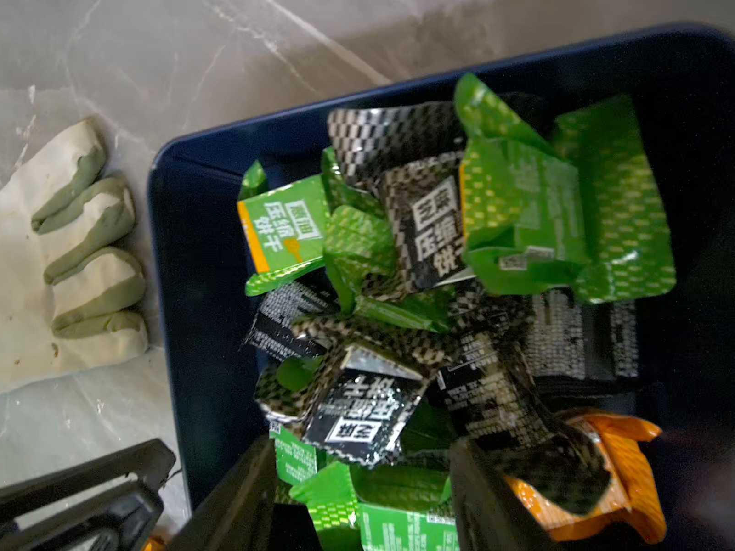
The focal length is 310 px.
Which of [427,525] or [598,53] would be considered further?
[427,525]

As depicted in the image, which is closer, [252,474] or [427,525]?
[252,474]

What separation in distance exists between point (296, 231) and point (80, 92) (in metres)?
0.202

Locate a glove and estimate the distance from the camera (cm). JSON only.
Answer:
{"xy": [3, 296], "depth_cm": 22.8}

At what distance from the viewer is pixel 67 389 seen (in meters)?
0.233

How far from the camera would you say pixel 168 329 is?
4.99 inches

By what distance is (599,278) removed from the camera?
11.3 cm

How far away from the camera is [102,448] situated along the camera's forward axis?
22.9 cm

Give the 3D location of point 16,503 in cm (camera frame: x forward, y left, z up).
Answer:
(12.2, 14.7, -8.9)

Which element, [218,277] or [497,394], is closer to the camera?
[497,394]

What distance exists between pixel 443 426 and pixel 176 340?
0.399ft

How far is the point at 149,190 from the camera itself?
0.120 m

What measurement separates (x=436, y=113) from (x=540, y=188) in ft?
0.129

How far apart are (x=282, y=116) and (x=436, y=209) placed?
6.2cm

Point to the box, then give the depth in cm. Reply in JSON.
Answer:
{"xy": [194, 309], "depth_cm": 13.9}

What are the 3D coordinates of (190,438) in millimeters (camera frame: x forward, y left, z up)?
(135, 79, -68)

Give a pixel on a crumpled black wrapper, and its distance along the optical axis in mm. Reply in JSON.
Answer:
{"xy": [551, 453], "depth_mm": 108}

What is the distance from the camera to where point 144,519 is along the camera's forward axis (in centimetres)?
11.1

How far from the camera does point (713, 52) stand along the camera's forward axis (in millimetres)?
84

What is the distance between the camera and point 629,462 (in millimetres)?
125
